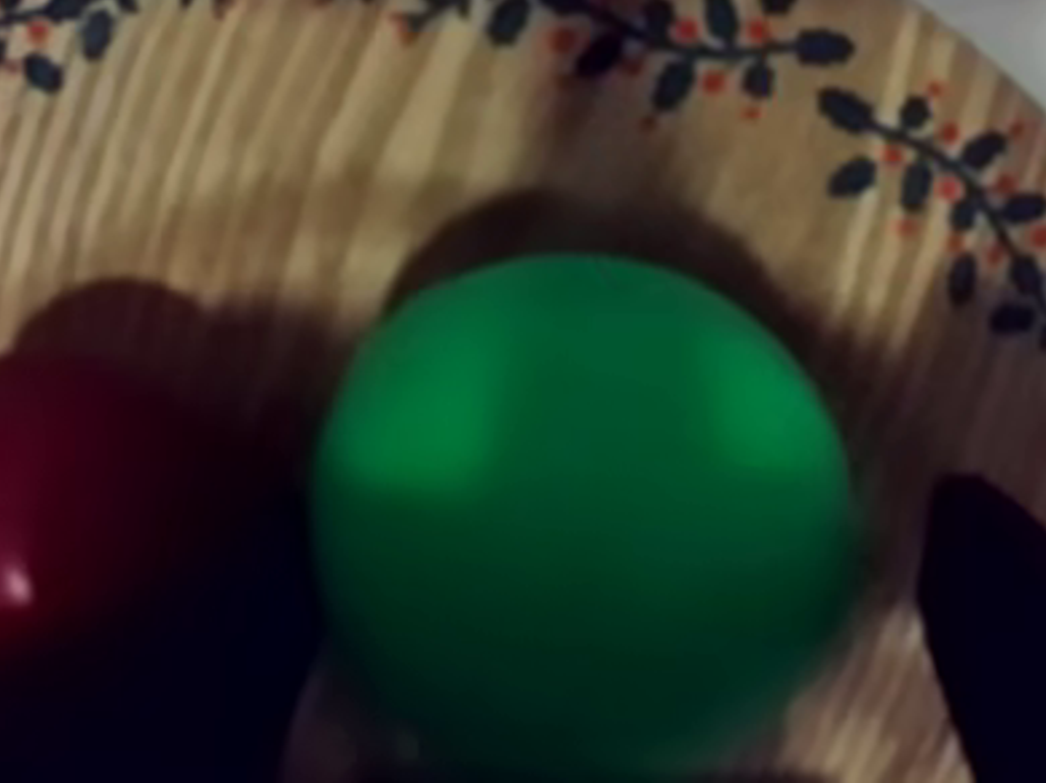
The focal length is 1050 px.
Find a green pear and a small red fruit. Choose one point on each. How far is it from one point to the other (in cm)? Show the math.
Green pear: at (586, 502), depth ≈ 10.0 cm
Small red fruit: at (28, 502), depth ≈ 10.1 cm
Gap across the image ≈ 6.5 cm
Depth gap = 10.1 - 10.0 = 0.1 cm
Straight-line distance = √(gap across the image² + depth gap²) = √(6.5² + 0.1²) = 6.5 cm
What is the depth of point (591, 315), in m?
0.107
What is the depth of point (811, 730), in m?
0.149
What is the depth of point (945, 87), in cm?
13.8
